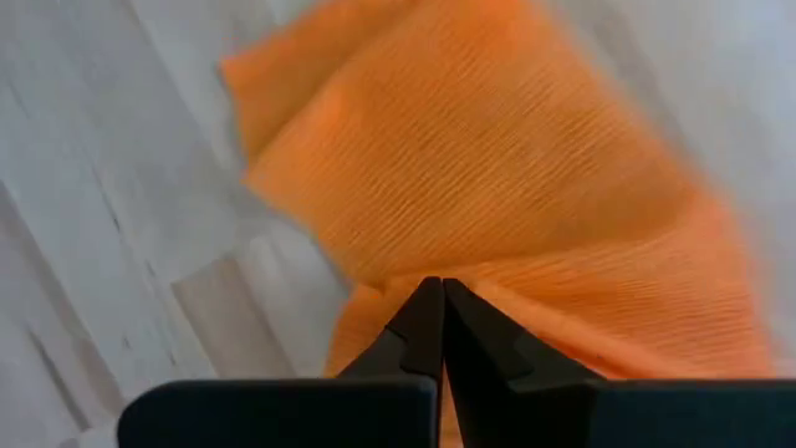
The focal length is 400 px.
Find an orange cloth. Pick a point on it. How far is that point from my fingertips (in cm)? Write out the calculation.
Where the fingertips would meet: pixel (442, 294), depth ≈ 10.9 cm
Orange cloth: pixel (457, 156), depth ≈ 11.9 cm
Ahead = object depth − fingertip depth = 11.9 − 10.9 = 1.0 cm
Right of the fingertips ≈ 0.5 cm
Down from the fingertips ≈ -3.9 cm
Total distance = √(ahead² + right² + down²) = √(1.0² + 0.5² + (-3.9)²) = 4.1 cm
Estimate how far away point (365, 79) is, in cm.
12.2
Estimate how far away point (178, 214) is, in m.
0.152
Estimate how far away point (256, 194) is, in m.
0.145
